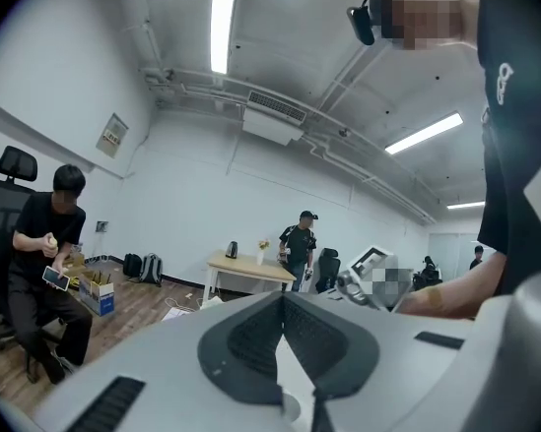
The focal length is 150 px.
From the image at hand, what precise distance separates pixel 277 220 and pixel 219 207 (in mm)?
1040

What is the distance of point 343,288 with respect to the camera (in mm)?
211

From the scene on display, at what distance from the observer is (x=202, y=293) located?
2.115 metres

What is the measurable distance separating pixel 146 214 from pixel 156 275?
3.372 ft

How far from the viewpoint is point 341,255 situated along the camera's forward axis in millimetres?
2909

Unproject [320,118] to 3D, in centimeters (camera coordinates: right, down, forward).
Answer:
(91.0, -181.7, 239.7)

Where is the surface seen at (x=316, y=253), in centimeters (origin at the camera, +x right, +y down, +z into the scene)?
(90.8, 73.7, 279.0)

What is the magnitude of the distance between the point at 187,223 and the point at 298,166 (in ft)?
7.478

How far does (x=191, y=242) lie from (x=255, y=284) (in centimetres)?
132.0

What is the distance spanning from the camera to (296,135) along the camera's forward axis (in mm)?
2299

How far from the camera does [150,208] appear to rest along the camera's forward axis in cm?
216.3

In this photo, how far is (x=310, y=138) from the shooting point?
231.6cm

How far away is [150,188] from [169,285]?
165.6 cm

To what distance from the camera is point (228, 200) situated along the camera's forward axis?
8.217ft

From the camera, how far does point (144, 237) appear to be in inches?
82.44

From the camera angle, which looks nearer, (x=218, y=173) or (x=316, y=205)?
(x=218, y=173)

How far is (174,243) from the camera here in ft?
7.323

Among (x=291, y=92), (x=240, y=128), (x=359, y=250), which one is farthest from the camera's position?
(x=359, y=250)

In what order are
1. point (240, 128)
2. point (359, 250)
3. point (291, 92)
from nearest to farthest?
point (291, 92)
point (240, 128)
point (359, 250)

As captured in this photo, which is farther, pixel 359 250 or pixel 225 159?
pixel 359 250

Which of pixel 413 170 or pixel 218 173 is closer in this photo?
pixel 218 173

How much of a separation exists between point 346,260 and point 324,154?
2.226m

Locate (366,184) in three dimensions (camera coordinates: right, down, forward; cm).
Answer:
(234.6, -79.5, 324.2)
